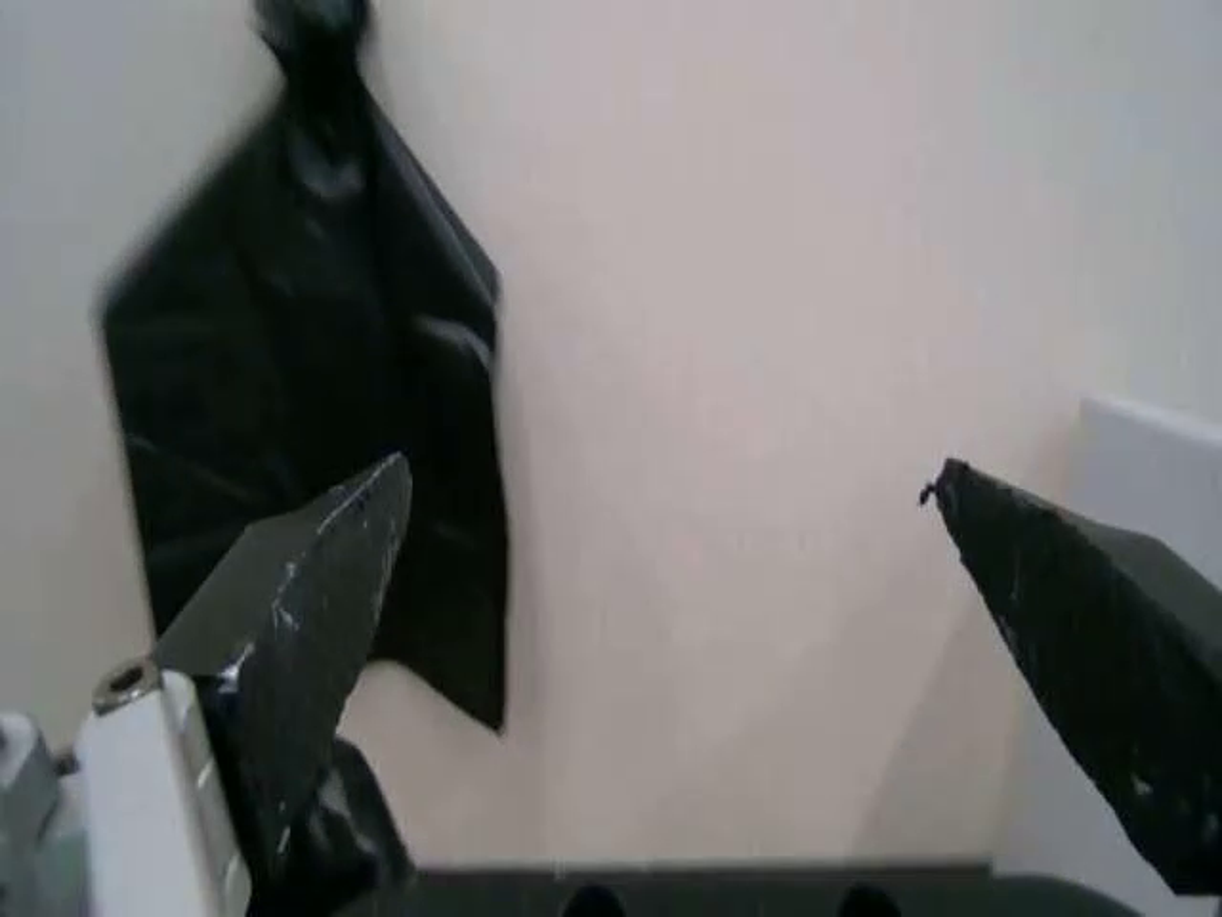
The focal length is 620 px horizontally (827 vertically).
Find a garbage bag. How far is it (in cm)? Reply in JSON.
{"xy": [298, 333], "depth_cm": 45.8}
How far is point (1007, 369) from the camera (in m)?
0.50
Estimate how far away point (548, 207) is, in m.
0.46
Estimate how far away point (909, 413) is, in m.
0.50
